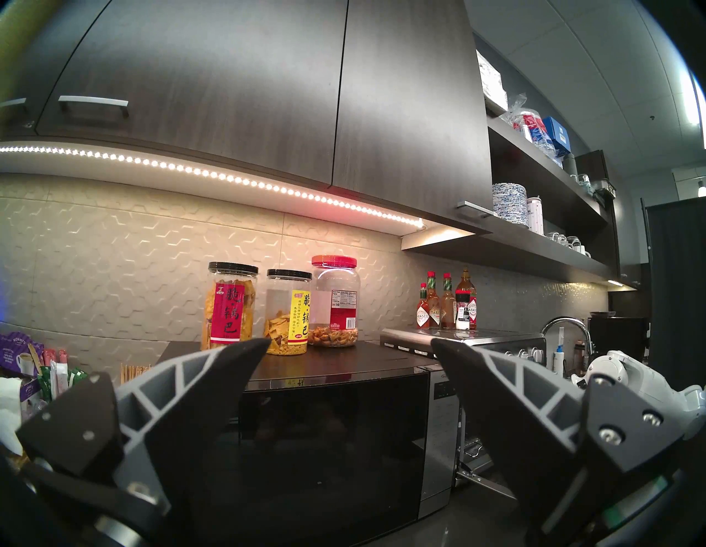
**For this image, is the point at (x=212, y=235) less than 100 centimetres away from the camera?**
Yep

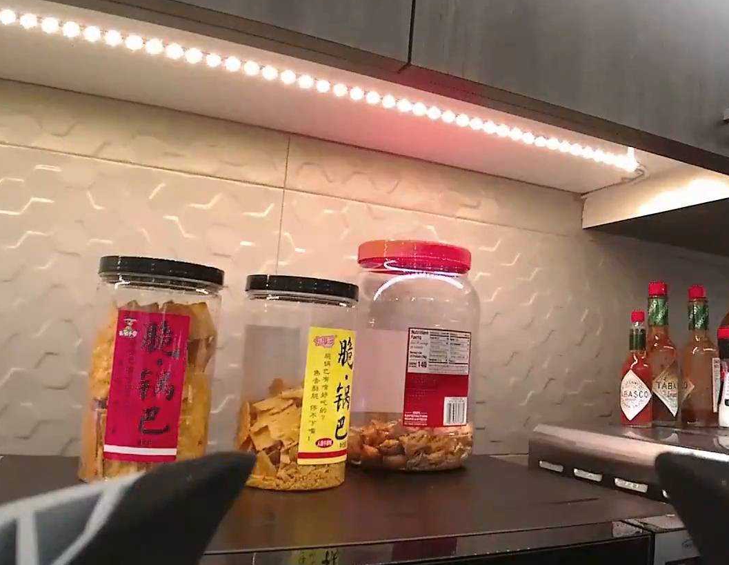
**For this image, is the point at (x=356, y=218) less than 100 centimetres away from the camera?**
Yep

